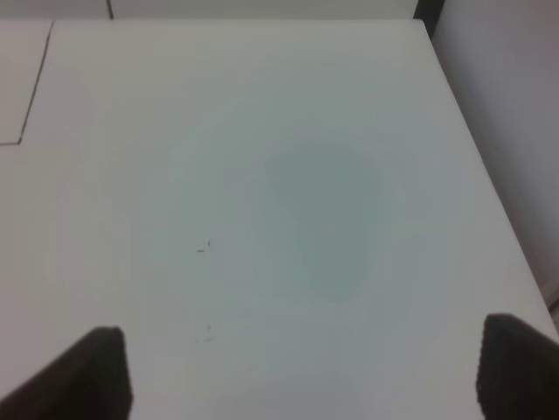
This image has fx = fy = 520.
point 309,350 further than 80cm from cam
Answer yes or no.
no
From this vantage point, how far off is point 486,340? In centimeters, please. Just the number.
11.5
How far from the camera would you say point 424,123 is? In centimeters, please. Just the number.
60.2
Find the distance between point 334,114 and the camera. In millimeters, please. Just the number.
604
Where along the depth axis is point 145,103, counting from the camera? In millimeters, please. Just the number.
597
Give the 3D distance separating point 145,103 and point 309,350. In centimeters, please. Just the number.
33.8
